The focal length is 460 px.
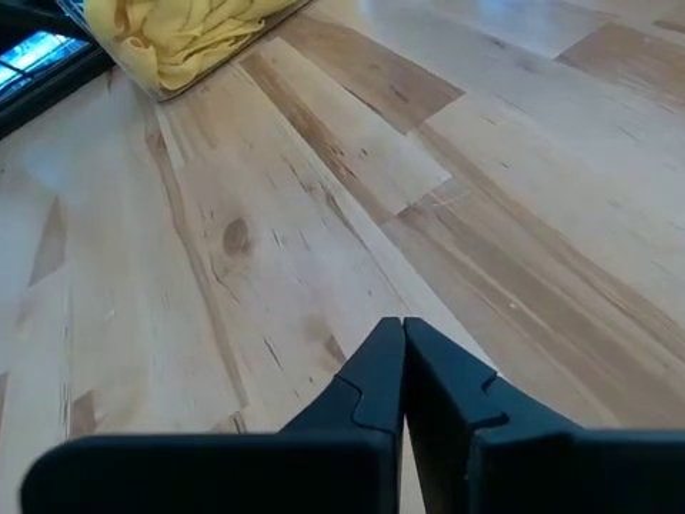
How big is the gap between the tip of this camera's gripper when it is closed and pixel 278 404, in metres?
0.10

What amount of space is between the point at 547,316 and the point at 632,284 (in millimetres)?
31

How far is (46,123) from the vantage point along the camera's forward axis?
548mm

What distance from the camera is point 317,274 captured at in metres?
0.22

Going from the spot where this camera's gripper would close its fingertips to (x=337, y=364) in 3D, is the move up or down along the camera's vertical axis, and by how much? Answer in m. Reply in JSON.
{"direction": "down", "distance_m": 0.024}

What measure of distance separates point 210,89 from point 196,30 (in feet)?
0.16

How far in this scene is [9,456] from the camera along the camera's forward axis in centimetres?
23.3

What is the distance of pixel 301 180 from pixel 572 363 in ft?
0.58

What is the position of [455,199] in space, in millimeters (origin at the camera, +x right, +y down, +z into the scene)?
(53, -27, 214)

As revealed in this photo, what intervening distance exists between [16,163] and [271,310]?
440 millimetres

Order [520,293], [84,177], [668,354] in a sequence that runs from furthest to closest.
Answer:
1. [84,177]
2. [520,293]
3. [668,354]

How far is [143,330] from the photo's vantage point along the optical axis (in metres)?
0.25

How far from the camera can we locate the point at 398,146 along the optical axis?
0.839ft

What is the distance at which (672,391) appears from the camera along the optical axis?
5.18 inches

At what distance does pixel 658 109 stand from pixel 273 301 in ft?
0.64

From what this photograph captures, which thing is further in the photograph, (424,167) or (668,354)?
(424,167)

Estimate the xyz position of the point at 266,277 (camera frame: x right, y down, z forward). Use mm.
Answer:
(-38, 10, 235)

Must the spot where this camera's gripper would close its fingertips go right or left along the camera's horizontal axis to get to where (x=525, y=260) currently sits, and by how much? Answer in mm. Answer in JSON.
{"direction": "right", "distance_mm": 57}

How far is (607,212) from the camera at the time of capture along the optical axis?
0.18 meters

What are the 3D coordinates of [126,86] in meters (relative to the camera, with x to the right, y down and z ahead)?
(-0.235, -0.186, 0.512)

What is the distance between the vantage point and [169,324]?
243 millimetres

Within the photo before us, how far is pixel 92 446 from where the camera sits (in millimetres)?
35

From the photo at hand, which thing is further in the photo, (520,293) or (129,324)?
(129,324)

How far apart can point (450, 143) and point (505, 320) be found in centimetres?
11.0

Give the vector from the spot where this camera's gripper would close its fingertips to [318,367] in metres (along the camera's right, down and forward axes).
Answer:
(-0.024, 0.026, 0.080)

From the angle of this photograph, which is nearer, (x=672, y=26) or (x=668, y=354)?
(x=668, y=354)

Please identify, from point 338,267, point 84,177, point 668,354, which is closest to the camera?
point 668,354
